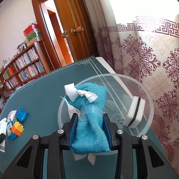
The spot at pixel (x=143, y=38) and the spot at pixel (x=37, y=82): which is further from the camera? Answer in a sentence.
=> That's the spot at pixel (x=37, y=82).
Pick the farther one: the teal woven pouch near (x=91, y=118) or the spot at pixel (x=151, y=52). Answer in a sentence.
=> The more distant is the spot at pixel (x=151, y=52).
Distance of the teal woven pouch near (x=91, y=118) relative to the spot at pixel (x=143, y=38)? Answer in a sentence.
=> It comes to 25.4 centimetres.
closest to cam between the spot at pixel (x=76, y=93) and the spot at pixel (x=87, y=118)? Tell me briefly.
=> the spot at pixel (x=87, y=118)
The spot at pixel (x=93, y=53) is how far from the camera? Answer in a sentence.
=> It's about 84.8 centimetres away.
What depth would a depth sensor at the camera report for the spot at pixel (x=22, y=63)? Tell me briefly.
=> Estimated at 114.5 centimetres.
